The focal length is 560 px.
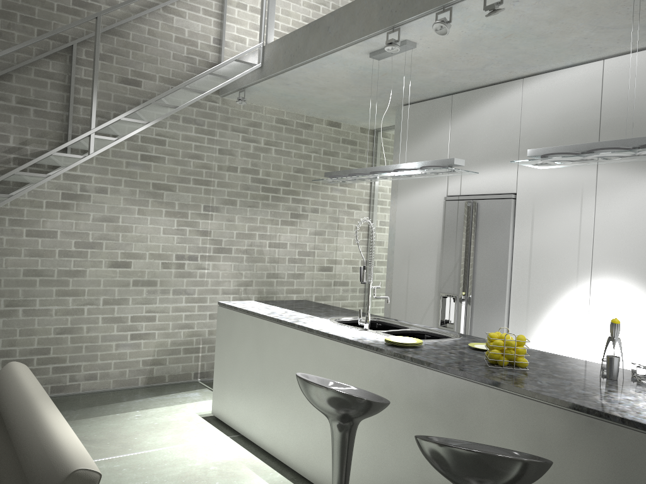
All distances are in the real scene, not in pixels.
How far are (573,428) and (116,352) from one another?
4.36 metres

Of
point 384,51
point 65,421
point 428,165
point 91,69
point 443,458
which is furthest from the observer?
point 91,69

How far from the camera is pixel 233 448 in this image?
4.07 meters

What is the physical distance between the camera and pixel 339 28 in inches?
165

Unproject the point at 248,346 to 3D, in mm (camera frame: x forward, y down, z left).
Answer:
(4283, 804, 572)

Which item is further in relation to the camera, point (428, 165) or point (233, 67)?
point (233, 67)

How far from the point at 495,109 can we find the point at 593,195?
1.19m

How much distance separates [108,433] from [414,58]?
146 inches

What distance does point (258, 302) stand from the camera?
4.87 metres

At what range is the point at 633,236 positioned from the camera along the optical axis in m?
3.84

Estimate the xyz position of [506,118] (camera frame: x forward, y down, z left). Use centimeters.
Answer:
(473, -104, -155)

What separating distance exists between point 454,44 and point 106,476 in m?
3.71

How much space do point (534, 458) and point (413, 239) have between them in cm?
369

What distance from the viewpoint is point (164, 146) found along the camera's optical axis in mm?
5558

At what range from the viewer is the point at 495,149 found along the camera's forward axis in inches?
189

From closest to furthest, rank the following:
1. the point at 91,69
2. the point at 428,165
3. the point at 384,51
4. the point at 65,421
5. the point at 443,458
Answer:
the point at 443,458
the point at 65,421
the point at 428,165
the point at 384,51
the point at 91,69

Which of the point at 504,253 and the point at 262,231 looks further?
the point at 262,231

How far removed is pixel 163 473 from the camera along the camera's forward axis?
3581 mm

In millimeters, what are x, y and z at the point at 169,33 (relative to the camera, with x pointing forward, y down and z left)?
(5544, -2066, 1522)

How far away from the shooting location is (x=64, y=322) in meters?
5.08

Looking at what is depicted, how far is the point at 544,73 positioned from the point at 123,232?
3993 millimetres

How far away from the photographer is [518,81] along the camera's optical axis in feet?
15.3
